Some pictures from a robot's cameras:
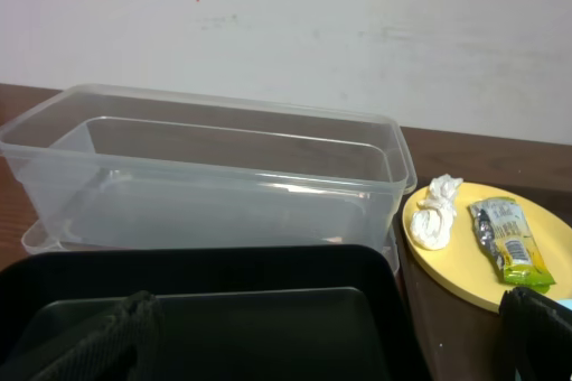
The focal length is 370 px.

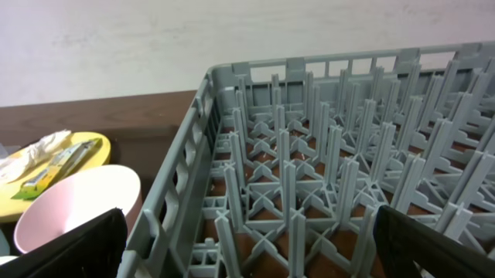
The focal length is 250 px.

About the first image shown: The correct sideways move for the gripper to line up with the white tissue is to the right.
